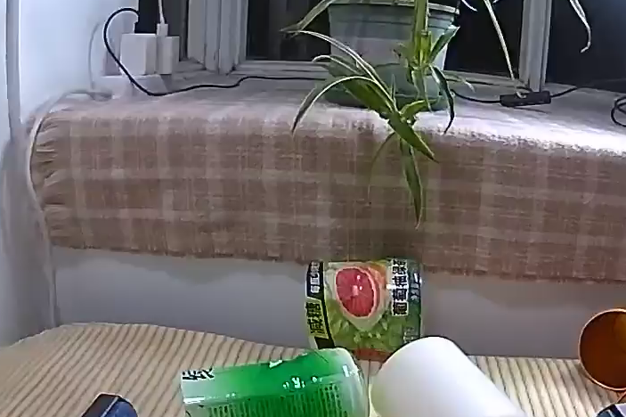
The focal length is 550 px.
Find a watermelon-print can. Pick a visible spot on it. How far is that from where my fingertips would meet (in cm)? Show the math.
Where the fingertips would meet: at (357, 392), depth ≈ 13.1 cm
Watermelon-print can: at (364, 306), depth ≈ 44.1 cm
Ahead = object depth - fingertip depth = 44.1 - 13.1 = 31.0 cm
Right of the fingertips ≈ 0.5 cm
Down from the fingertips ≈ 1.2 cm
Straight-line distance = √(ahead² + right² + down²) = √(31.0² + 0.5² + 1.2²) = 31.0 cm
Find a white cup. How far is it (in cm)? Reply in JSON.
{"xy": [448, 415], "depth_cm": 30.5}
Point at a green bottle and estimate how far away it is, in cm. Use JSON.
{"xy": [300, 403], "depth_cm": 33.1}
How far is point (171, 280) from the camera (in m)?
0.515
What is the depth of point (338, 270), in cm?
46.0
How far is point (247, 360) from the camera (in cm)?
45.4
